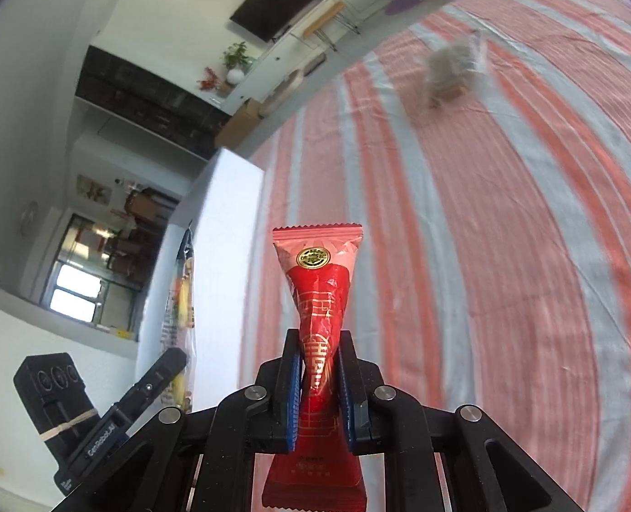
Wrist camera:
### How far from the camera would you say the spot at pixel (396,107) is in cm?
30.3 cm

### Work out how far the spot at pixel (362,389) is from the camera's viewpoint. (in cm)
7.8 cm

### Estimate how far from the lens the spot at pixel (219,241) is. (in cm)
41.5 cm

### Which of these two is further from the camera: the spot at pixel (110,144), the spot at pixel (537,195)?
the spot at pixel (110,144)

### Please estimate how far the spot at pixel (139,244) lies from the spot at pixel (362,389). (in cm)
468.0 cm

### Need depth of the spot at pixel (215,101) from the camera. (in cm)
268.5 cm

